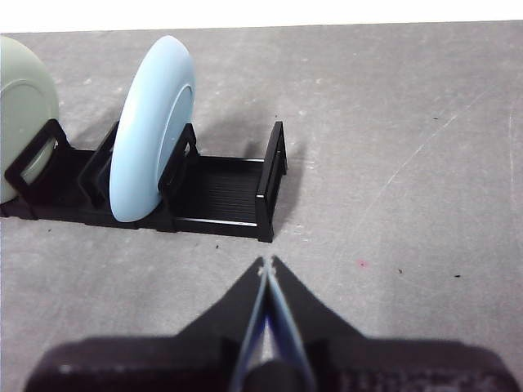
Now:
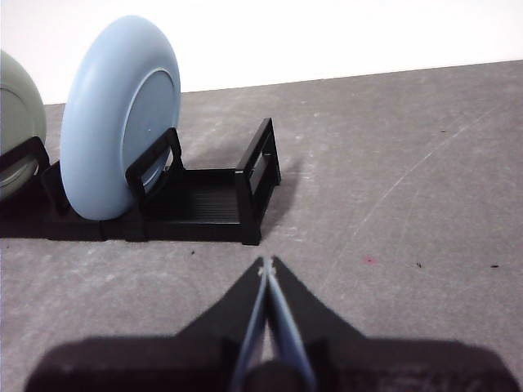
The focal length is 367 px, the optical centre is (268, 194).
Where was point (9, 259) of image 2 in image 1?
[54, 244]
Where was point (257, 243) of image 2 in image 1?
[271, 241]
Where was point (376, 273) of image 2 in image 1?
[367, 277]
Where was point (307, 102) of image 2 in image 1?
[309, 61]
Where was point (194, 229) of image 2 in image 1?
[216, 226]
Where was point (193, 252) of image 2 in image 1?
[217, 247]
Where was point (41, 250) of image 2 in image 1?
[81, 235]
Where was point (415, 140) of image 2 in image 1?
[409, 128]
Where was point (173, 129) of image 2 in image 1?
[189, 124]
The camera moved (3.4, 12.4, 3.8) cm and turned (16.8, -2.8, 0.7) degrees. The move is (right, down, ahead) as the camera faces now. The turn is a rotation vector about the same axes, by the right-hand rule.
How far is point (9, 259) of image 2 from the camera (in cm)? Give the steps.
Same point in image 1: (54, 244)
Lens distortion: small
Corrected for the turn = (54, 244) rotated by (-16.8, 2.8, -0.7) degrees = (61, 361)
Parallax in y = 361 - 259 = 102 px
Pixels from centre = 361 - 194 = 167 px
Depth = (focal length × move down - pixels from centre × move ahead) / parallax = (367 × 12.4 - 167 × 3.8) / 102 = (4550.8 - 634.6) / 102 = 3916.2 / 102 = 38.4 cm
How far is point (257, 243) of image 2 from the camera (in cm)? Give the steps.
Same point in image 1: (271, 241)
Lens distortion: small
Corrected for the turn = (271, 241) rotated by (-16.8, 2.8, -0.7) degrees = (291, 358)
Parallax in y = 358 - 243 = 115 px
Pixels from centre = 358 - 194 = 164 px
Depth = (focal length × move down - pixels from centre × move ahead) / parallax = (367 × 12.4 - 164 × 3.8) / 115 = (4550.8 - 623.2) / 115 = 3927.6 / 115 = 34.2 cm
